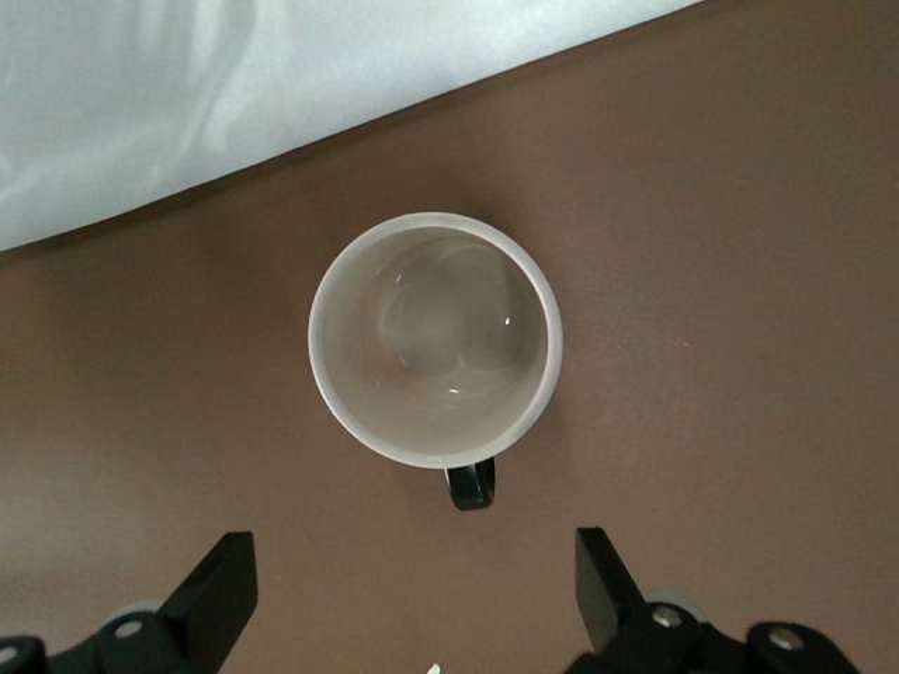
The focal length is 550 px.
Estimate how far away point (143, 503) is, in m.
0.318
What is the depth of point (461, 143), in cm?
27.2
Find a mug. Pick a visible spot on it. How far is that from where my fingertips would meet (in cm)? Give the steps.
Where the fingertips would meet: pixel (417, 537), depth ≈ 16.4 cm
Mug: pixel (436, 323), depth ≈ 28.5 cm
Ahead = object depth - fingertip depth = 28.5 - 16.4 = 12.1 cm
Right of the fingertips ≈ 0.2 cm
Down from the fingertips ≈ -6.8 cm
Total distance = √(ahead² + right² + down²) = √(12.1² + 0.2² + (-6.8)²) = 13.9 cm
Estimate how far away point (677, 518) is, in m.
0.284
